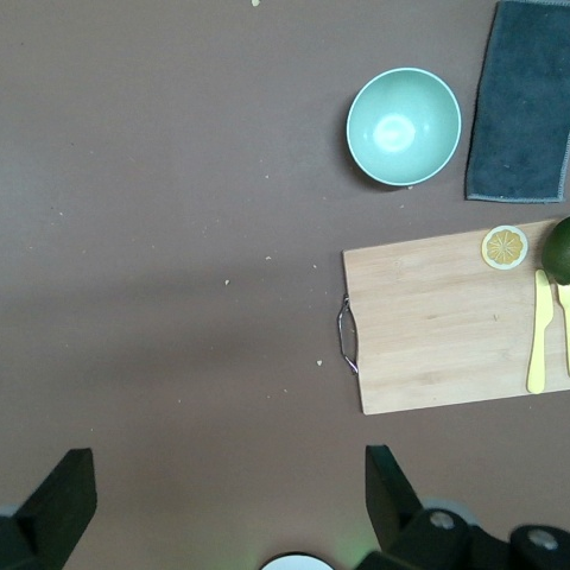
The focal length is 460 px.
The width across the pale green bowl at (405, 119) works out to 5.2 in.
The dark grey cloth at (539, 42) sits 22.0 in from the camera.
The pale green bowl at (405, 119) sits 22.7 in from the camera.
